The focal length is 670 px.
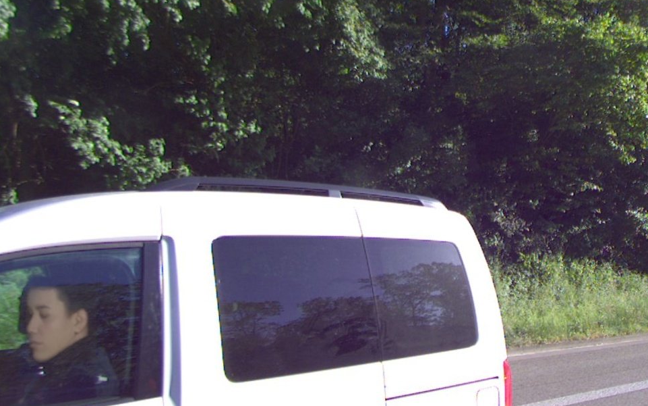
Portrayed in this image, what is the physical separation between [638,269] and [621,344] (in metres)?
8.22

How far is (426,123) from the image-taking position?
1626 centimetres

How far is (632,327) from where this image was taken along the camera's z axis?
13122 millimetres

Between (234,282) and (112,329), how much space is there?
1.59 feet

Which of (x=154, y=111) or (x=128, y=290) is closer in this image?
(x=128, y=290)

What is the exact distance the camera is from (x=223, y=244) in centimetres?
257

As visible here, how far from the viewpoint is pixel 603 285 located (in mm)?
17067

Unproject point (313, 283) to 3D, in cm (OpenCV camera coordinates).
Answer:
(-4, 32, 275)

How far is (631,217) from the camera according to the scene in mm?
18172

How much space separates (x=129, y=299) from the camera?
7.81 ft

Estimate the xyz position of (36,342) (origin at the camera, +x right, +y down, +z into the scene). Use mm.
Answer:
(-872, 417, 2173)

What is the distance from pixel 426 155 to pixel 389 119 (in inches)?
74.5

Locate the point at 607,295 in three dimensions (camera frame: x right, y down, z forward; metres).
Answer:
(6.42, 2.00, 14.36)

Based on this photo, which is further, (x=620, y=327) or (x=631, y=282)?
(x=631, y=282)

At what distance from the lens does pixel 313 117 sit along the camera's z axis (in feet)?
48.7

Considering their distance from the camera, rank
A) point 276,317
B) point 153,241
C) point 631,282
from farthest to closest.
point 631,282
point 276,317
point 153,241

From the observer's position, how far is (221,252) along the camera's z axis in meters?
2.53

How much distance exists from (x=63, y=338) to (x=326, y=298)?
3.26ft

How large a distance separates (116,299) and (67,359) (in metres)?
1.52

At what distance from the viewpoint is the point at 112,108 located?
39.6ft

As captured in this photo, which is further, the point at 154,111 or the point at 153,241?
the point at 154,111

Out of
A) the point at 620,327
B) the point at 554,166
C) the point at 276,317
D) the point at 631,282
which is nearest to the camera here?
the point at 276,317

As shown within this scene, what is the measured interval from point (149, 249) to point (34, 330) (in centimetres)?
43
